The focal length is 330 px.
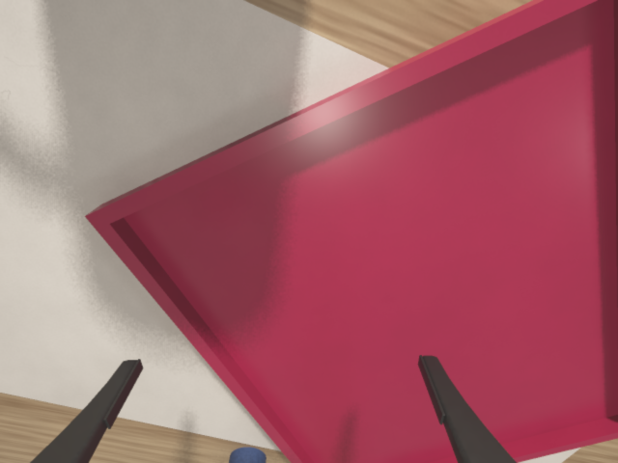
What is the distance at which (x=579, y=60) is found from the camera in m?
0.114

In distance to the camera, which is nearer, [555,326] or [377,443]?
[555,326]

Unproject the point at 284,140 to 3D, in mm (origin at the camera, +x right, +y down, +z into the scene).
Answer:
(-9, -32, 115)

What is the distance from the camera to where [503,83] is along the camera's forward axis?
0.383 feet

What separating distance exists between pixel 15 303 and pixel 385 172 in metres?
0.186

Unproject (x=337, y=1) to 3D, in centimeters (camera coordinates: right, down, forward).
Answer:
(0.9, -7.6, 10.9)

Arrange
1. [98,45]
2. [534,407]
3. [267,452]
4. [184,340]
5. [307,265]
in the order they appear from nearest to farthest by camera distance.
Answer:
[98,45]
[307,265]
[184,340]
[534,407]
[267,452]

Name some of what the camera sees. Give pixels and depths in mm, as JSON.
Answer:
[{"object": "tray", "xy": [409, 248], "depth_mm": 147}]

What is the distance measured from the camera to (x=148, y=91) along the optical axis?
0.119 metres

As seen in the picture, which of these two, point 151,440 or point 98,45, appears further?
point 151,440

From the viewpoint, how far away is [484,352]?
17.8cm

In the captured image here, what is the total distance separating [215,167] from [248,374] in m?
0.120

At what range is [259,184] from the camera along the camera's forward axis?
132 millimetres

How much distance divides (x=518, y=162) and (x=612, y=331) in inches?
4.65

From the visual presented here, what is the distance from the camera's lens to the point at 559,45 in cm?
11.2

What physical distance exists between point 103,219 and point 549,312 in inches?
8.23

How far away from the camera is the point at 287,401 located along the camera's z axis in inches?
7.62

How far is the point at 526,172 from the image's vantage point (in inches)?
5.20
